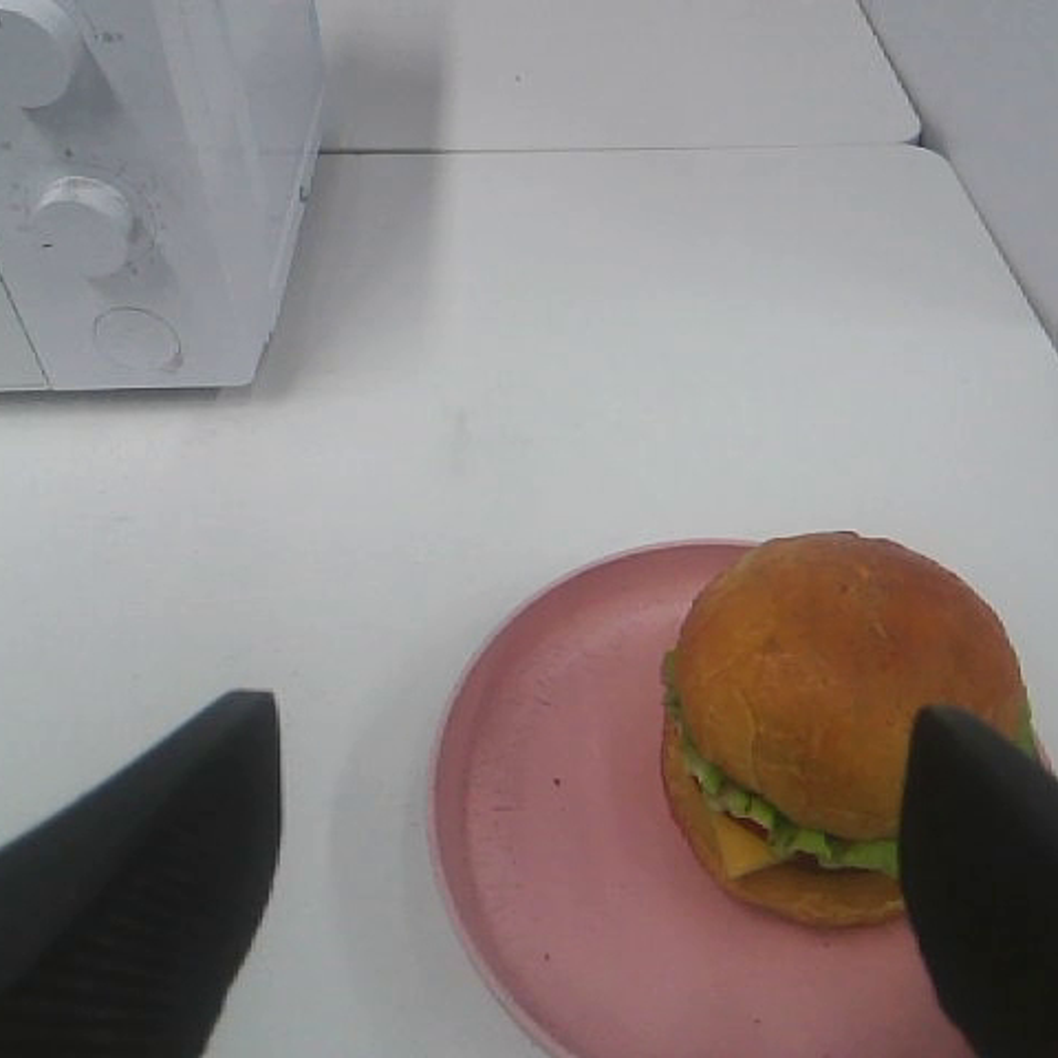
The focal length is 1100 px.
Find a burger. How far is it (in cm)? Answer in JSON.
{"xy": [845, 715], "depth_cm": 30.0}
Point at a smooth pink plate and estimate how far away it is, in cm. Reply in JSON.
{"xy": [563, 884], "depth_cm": 35.8}
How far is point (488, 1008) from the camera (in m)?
0.339
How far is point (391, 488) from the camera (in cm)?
49.0
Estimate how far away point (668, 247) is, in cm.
62.1
